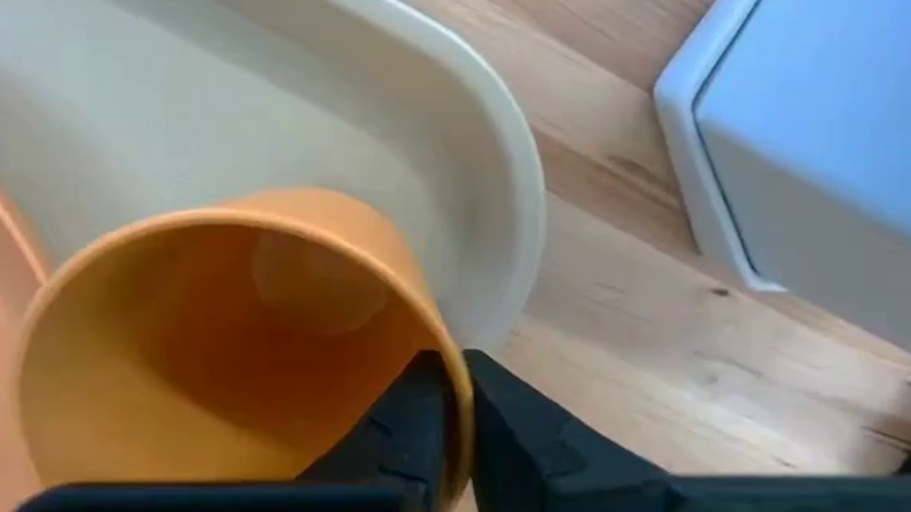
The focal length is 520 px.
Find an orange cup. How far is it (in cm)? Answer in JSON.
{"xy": [232, 322], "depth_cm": 15.5}
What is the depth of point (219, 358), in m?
0.144
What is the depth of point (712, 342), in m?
0.206
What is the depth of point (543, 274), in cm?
19.5
